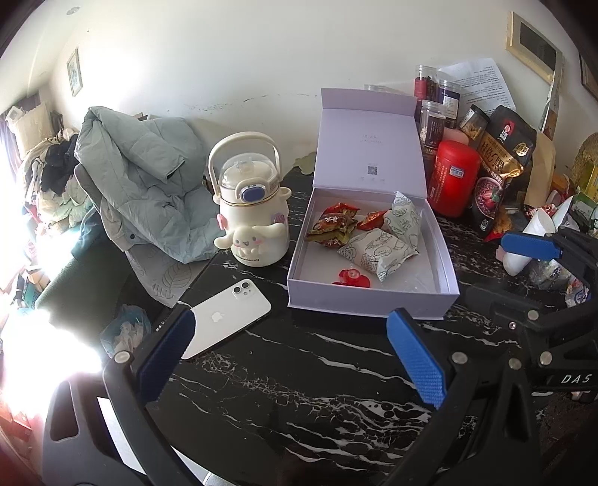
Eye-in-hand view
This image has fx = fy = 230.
Input: how far is it the white phone seen at (224, 318) to the lilac box seen at (370, 299)
Report lengths in m.
Output: 0.192
Input: Check whether the red canister seen at (452, 183) lies at a greater depth than the cream bottle seen at (252, 221). (Y/N)
Output: Y.
Input: Work out which of pixel (195, 120) and the lilac box seen at (370, 299) is closer to the camera.
Output: lilac box seen at (370, 299)
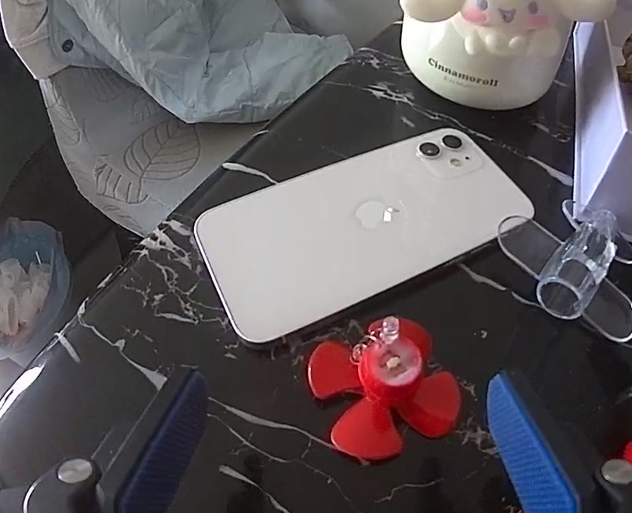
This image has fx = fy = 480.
Input: how far is it the small bin seen at (8, 289) to the open lilac box seen at (624, 180)
Report lengths in m.
Output: 0.930
Input: Check whether the small bin seen at (8, 289) lies at a greater depth than the red toy fan seen at (385, 395). (Y/N)
Output: Y.
Input: Work out which of the black marble table seen at (302, 493) and the white phone seen at (365, 246) is closer to the camera.
Output: black marble table
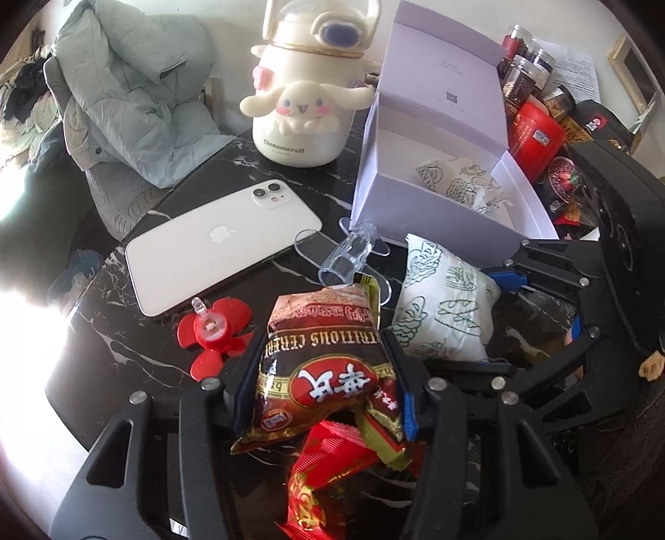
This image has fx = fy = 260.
Input: how far is it the brown cereal sachet seen at (323, 364) to the black marble-patterned tabletop seen at (125, 332)
Report lengths in m.
Output: 0.141
Input: Check whether the black marble-patterned tabletop seen at (125, 332) lies at a greater depth than the brown cereal sachet seen at (323, 364). (Y/N)
Output: Y.
Input: Work out which of pixel (498, 344) and pixel (193, 403) is closer to the camera.
Output: pixel (193, 403)
